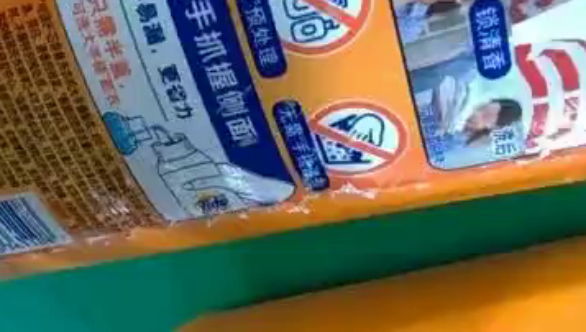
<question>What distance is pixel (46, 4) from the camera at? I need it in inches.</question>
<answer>4.0 inches, roughly.</answer>
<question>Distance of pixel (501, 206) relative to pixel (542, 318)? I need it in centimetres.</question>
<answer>approx 2.5 centimetres</answer>
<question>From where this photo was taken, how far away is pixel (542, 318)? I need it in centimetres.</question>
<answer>It's about 13.5 centimetres away.</answer>
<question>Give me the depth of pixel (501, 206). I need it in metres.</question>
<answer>Maybe 0.150 metres.</answer>
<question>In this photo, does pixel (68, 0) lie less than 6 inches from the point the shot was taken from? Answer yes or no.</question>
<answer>yes</answer>
